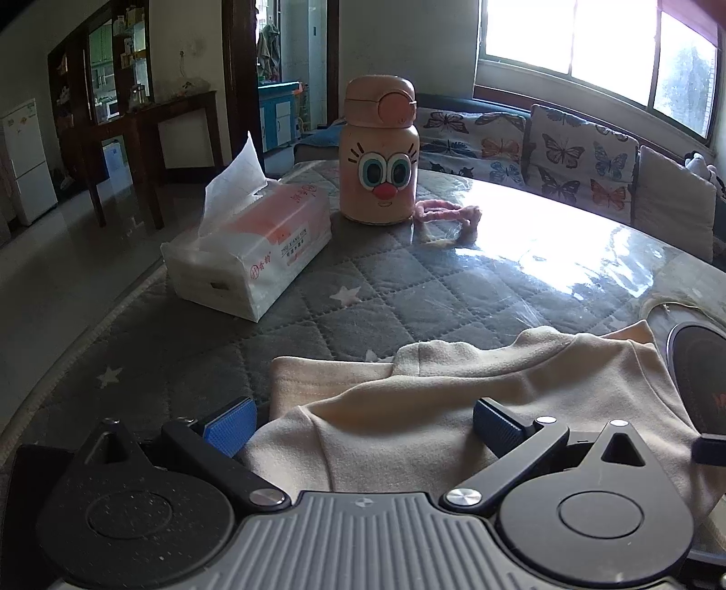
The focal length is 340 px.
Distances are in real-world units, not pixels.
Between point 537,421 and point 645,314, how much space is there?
28.2cm

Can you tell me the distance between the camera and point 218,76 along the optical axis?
178.8 cm

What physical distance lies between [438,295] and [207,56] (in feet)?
8.704

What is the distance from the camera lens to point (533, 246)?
0.332m

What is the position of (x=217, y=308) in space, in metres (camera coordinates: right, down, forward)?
(-0.112, -0.008, 0.237)

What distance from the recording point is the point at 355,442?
0.475 feet

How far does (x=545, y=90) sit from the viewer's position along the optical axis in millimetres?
1720

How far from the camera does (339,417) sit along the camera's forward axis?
153 millimetres

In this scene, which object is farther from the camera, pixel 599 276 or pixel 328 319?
pixel 599 276

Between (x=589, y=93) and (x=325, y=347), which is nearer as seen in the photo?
(x=325, y=347)

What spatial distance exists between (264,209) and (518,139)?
1626 millimetres

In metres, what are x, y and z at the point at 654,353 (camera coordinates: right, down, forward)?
(0.212, 0.025, 0.180)

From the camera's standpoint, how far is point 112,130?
4.839ft

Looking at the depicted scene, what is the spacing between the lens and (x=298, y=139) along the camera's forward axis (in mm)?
3229

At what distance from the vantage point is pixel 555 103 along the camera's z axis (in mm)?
1745

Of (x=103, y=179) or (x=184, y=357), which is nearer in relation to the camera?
(x=184, y=357)

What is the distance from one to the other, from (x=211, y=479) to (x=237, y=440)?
0.054 m
